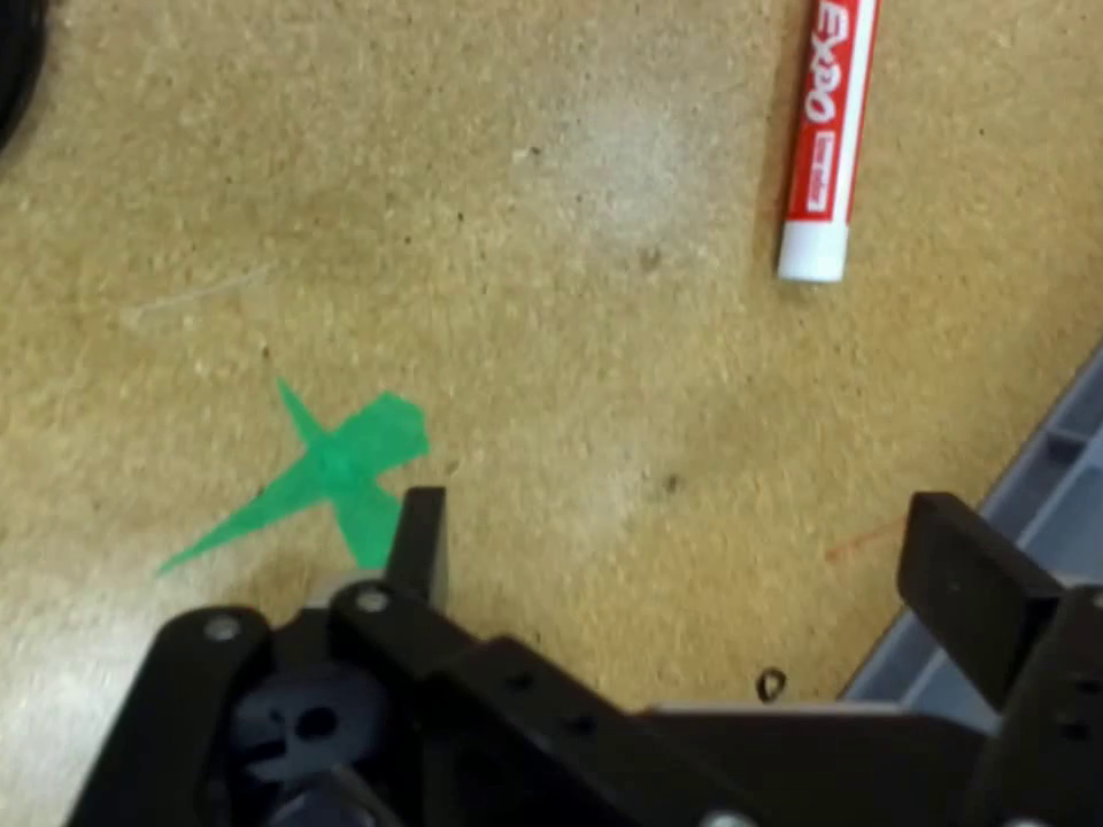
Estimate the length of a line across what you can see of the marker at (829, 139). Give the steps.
Real span ≈ 1.7 cm
Edge pixels: (798, 135), (858, 143)
Span in pixels = √((858 − 798)² + (143 − 135)²) = 61 px
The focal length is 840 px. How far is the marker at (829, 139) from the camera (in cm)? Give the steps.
Depth = focal length × real span ÷ span in pixels = 840 × 1.7 ÷ 61 = 23.4 cm
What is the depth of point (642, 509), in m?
0.263
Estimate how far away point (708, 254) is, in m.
0.249
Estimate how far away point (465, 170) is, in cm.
21.6
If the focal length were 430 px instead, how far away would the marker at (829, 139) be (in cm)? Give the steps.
Depth = focal length × real span ÷ span in pixels = 430 × 1.7 ÷ 61 = 12.0 cm
